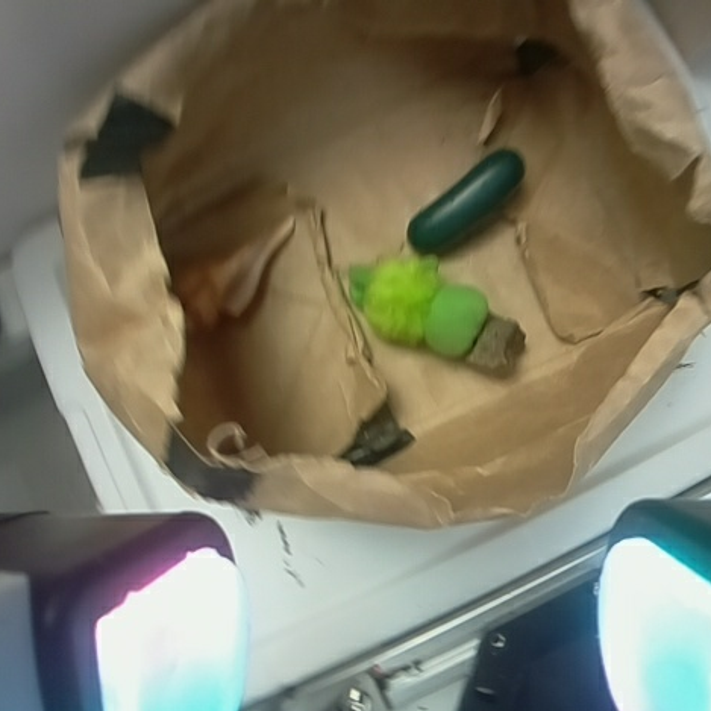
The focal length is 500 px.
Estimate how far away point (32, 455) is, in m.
0.292
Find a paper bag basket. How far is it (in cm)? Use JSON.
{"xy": [400, 485], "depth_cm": 14.6}
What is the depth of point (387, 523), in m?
0.151
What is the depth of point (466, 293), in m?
0.243
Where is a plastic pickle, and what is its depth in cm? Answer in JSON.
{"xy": [467, 202], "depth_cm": 25.3}
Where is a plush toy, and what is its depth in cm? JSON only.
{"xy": [429, 317], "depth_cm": 24.3}
